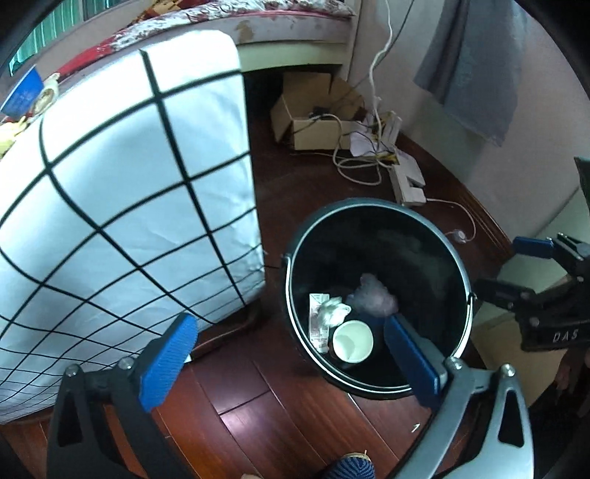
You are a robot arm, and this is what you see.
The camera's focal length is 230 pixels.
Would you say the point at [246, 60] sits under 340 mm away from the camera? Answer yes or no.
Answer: no
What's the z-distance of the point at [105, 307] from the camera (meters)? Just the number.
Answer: 0.108
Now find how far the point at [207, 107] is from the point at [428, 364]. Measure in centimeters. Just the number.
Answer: 12.3
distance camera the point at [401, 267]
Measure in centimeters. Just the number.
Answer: 33.9
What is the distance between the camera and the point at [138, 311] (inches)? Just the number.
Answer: 5.3
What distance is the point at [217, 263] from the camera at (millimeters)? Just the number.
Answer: 147
